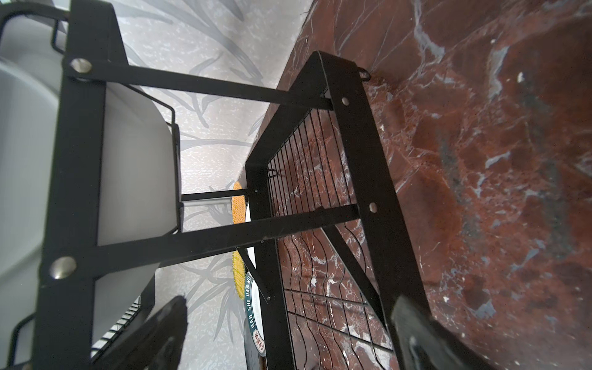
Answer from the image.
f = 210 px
The real-world distance between the spot at (111, 288) and the spot at (123, 245) is approximately 2.2 cm.
When the spot at (532, 335) and the spot at (111, 288) are compared by distance to the camera, the closer is the spot at (111, 288).
The depth of the spot at (123, 245) is 9.9 cm.
The z-distance from the camera to the spot at (298, 164) is 38.4 cm.
Going straight from the spot at (298, 164) to the spot at (532, 335) covers 31.3 cm.
The distance from the camera to the spot at (226, 339) exceeds that to the spot at (149, 134) by 66.2 cm.
